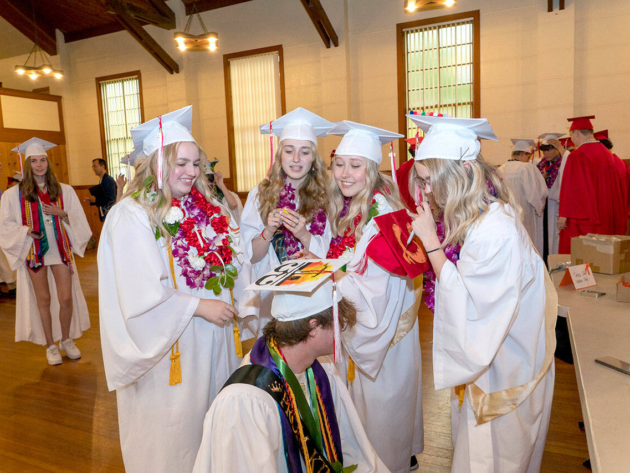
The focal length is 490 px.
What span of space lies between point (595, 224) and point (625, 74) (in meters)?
3.41

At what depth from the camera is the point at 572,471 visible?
256 cm

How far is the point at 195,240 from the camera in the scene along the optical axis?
2.19m

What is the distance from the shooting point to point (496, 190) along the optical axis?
1.85 m

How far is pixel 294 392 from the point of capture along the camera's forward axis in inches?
58.3

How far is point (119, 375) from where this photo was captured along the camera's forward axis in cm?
200

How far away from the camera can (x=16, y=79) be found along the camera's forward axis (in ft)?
40.9

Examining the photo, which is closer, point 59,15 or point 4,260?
point 4,260

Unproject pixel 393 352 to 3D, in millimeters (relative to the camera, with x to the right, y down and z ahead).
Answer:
(363, 540, 2277)

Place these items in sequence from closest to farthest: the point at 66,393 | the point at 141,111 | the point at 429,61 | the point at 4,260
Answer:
the point at 66,393, the point at 4,260, the point at 429,61, the point at 141,111

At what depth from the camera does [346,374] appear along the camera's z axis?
2.55 meters

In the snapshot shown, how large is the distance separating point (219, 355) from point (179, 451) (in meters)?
0.42

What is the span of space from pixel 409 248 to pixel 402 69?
24.5ft

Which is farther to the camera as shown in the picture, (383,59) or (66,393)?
(383,59)

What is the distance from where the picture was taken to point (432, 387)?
3.64m

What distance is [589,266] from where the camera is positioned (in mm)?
2837

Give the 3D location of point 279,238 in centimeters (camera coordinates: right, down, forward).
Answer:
(-20, 1, 275)

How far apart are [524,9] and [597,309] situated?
275 inches

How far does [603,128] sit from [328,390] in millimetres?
7701

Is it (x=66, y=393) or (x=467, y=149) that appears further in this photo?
(x=66, y=393)

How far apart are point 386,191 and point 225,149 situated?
8585 millimetres

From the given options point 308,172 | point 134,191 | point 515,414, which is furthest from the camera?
point 308,172

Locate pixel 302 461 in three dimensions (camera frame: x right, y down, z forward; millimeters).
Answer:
(-40, 694, 1500)
